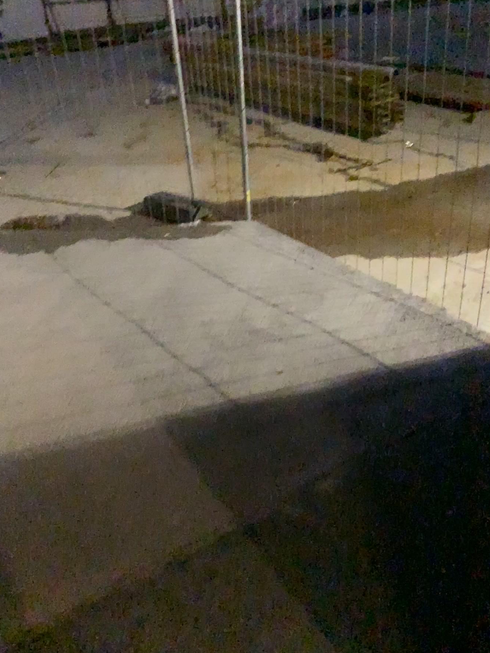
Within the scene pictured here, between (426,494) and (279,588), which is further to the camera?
(426,494)

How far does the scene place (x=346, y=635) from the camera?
1435 millimetres

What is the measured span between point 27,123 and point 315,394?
3209 mm

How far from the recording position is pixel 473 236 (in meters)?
4.18

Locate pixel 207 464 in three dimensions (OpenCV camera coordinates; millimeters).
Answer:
(-128, 472, 2029)

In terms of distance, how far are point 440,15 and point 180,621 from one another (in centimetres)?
245

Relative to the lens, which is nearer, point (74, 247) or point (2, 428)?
point (2, 428)

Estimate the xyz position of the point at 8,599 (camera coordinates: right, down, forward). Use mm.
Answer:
(-639, 738, 1603)

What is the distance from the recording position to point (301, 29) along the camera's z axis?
3.18 m

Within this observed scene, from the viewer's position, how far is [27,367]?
277cm

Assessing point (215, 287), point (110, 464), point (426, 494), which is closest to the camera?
point (426, 494)

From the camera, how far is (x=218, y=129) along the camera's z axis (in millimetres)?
4162

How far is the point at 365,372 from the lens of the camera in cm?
242

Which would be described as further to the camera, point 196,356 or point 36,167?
point 36,167

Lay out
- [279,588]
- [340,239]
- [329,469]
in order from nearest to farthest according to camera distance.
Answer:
[279,588] < [329,469] < [340,239]

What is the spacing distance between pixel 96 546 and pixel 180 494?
0.30m

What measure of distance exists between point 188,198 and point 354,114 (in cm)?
162

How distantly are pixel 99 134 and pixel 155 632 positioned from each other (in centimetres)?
356

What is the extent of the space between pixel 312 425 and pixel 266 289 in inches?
48.0

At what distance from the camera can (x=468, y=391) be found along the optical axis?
2227 millimetres

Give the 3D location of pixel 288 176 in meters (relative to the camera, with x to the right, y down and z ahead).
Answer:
(0.28, -0.99, 3.83)

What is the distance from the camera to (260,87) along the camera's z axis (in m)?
3.69

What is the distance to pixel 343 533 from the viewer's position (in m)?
1.71
